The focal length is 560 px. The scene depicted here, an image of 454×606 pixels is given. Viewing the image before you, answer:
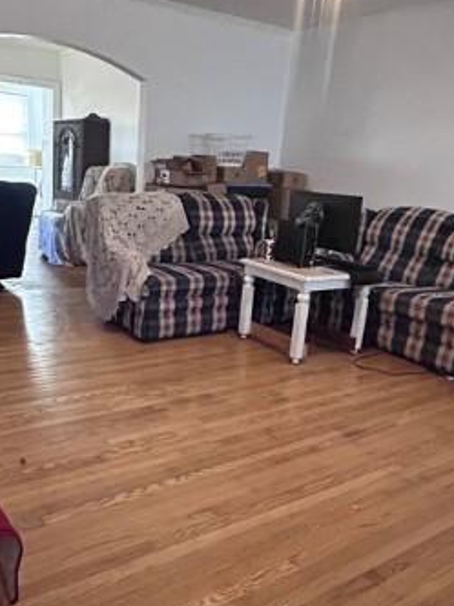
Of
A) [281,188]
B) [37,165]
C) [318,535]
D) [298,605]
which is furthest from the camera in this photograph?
[37,165]

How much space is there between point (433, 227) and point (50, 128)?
6291 mm

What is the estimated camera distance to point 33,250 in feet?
21.7

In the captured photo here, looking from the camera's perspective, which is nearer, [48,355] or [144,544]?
[144,544]

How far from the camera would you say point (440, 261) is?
14.1 feet

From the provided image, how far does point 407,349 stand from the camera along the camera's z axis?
394 cm

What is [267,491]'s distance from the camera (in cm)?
224

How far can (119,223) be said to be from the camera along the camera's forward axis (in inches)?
155

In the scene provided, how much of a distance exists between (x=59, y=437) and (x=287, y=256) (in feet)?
6.76

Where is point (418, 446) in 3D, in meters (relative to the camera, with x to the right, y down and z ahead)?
(0.91, 0.70, 2.74)

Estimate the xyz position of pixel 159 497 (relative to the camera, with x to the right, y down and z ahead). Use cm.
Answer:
(-27, 76, 212)

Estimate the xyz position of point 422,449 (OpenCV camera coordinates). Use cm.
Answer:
(91, 70, 270)

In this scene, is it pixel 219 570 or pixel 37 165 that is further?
pixel 37 165

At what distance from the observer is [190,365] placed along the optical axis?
11.5 feet

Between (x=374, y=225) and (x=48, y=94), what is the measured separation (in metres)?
5.95

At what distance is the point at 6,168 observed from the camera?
331 inches

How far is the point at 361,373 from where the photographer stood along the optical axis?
3.65 meters

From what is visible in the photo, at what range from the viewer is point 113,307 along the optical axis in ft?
13.0

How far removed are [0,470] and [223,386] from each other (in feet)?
4.56

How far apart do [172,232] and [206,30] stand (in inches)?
94.7

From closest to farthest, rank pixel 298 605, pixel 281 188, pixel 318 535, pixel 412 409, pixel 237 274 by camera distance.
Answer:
1. pixel 298 605
2. pixel 318 535
3. pixel 412 409
4. pixel 237 274
5. pixel 281 188

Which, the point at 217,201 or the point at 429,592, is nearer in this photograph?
the point at 429,592

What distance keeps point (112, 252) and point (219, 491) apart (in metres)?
2.15
